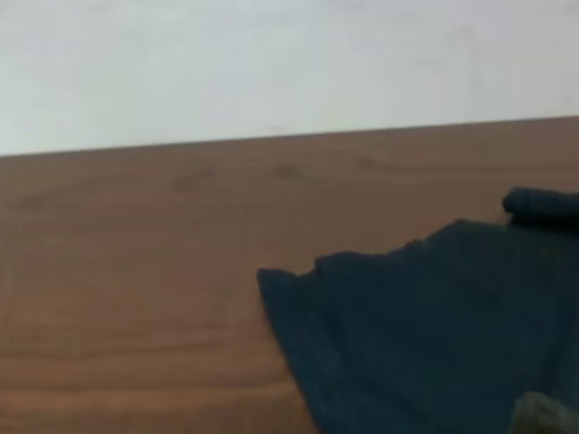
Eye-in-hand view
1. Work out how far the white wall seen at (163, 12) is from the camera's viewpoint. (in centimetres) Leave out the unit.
53.2
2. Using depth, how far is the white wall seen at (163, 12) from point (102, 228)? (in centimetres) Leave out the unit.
20.1
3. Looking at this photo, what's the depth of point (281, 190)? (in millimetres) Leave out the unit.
526
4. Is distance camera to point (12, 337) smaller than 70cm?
yes
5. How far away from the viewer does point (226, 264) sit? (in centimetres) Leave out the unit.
43.2
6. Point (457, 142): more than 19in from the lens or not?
yes
